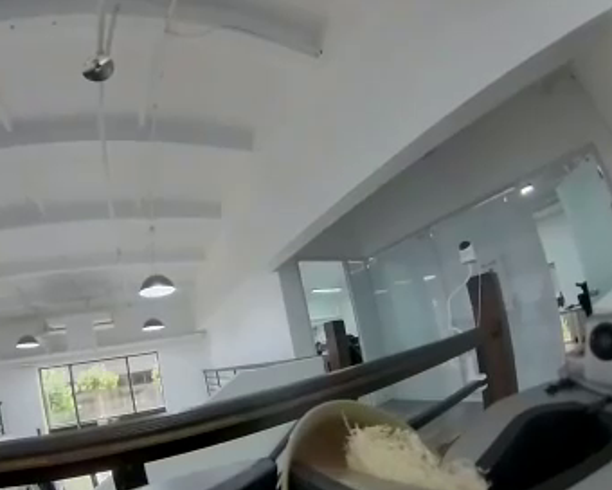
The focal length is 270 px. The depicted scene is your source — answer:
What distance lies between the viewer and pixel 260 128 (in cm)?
355.9

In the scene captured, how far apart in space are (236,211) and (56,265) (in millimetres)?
3758

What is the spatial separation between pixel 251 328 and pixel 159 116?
133.19 inches

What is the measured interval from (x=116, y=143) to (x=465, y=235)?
14.765 ft

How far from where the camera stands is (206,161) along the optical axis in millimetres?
3773

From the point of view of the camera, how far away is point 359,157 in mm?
2168

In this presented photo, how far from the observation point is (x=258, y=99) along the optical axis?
315.9 centimetres

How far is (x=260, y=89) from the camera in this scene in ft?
9.89

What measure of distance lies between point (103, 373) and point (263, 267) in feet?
17.92

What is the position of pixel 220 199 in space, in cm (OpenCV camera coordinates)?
(-145.7, -83.7, 471.4)

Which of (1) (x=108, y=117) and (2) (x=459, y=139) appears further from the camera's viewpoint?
(2) (x=459, y=139)

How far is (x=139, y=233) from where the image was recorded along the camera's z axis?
177.33 inches

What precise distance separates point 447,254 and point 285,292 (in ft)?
7.60

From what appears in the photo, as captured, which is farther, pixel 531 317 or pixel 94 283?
pixel 94 283

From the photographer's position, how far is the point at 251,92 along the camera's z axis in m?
3.03

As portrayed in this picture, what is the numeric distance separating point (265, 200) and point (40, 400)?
7419mm

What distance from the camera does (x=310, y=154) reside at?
2.71 meters

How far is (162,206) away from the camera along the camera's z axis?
14.038 ft

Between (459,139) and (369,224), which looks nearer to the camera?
(459,139)

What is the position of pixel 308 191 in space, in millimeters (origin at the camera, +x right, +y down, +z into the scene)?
(28, -518, 2731)

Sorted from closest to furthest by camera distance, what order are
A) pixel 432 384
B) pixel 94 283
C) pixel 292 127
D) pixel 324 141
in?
pixel 324 141 → pixel 292 127 → pixel 432 384 → pixel 94 283

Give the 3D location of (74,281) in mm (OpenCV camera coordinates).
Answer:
(-5031, 500, 4779)

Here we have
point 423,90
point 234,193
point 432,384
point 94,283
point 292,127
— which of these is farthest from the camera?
point 94,283
